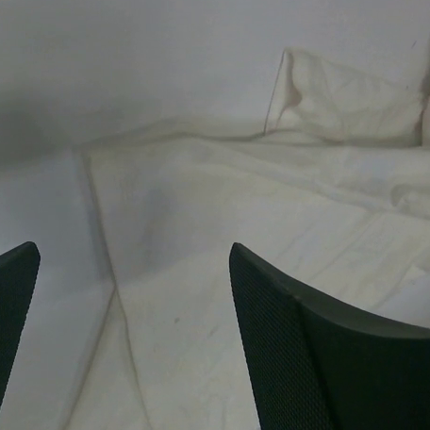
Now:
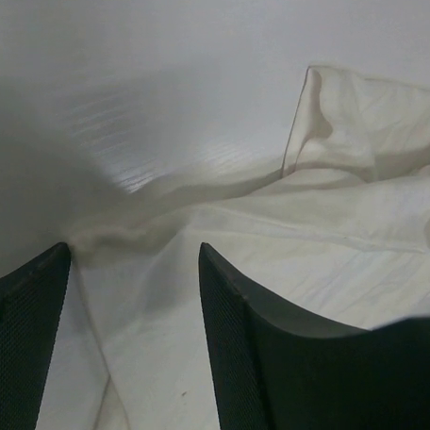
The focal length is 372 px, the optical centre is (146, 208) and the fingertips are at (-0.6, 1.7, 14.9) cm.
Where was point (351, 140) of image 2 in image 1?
[321, 111]
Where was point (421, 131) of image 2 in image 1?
[392, 119]
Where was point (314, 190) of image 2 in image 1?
[292, 146]
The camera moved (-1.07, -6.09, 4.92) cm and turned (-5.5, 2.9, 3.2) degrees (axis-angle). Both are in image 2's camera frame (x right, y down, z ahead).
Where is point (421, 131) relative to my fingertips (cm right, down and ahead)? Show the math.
Same point in image 1: (392, 119)
Lens distortion: small
Corrected for the turn = (392, 119) rotated by (5.5, -2.9, -3.2) degrees = (366, 70)
Disparity in y = 70 - 131 = -61 px
Pixels from centre = 70 - 208 = -138 px
Depth = (focal length * move down - pixels from centre * move ahead) / disparity = (372 * (-6.09) - (-138) * 4.92) / (-61) = (-2265.48 - (-678.96)) / (-61) = -1586.52 / (-61) = 26.0 cm
Right of the camera: about 19.6 cm
Down from the camera: about -5.5 cm
From the fingertips = (right, down, depth) - fingertips = (19.6, -5.5, 26.0) - (-0.6, 1.7, 14.9) = (20.2, -7.2, 11.1) cm
Between the fingers? no
